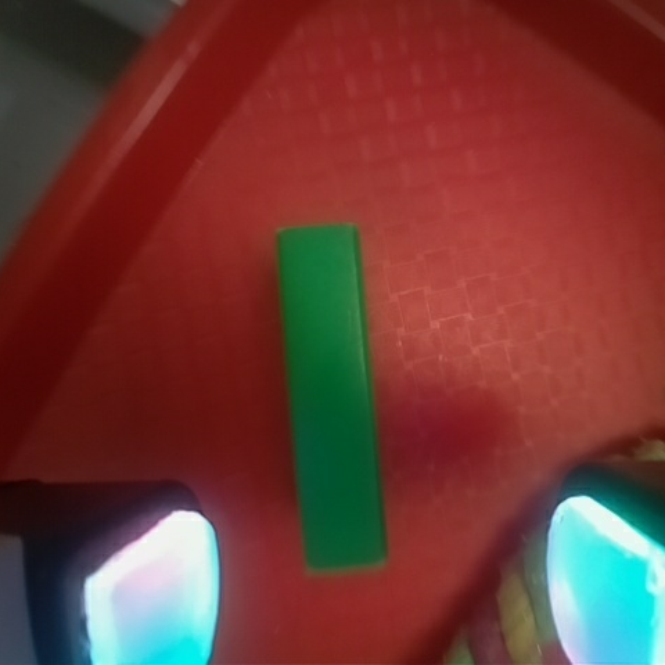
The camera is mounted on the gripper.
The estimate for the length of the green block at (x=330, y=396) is 6 centimetres.
